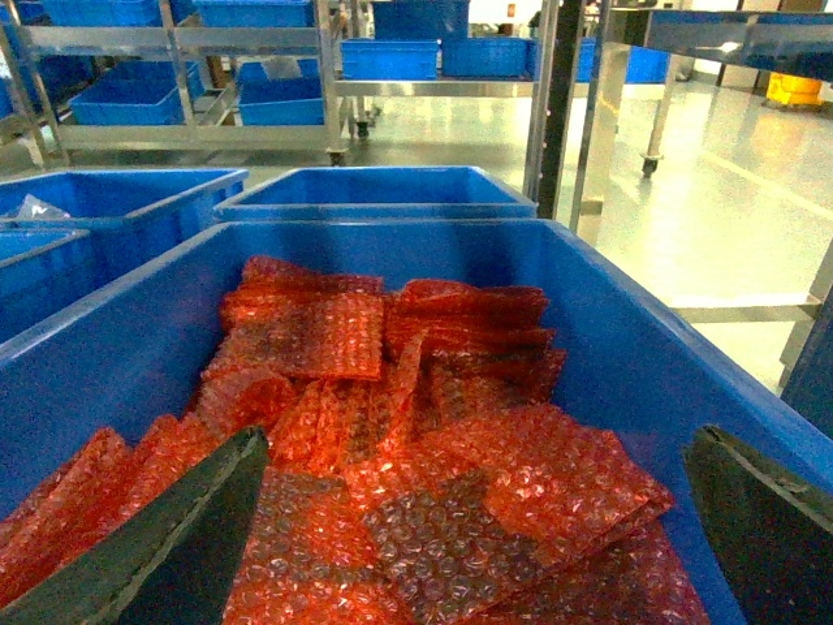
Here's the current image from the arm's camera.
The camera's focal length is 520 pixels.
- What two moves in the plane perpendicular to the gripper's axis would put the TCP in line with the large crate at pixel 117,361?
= left 20.5cm; down 11.3cm
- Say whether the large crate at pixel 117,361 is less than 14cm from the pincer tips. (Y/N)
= N
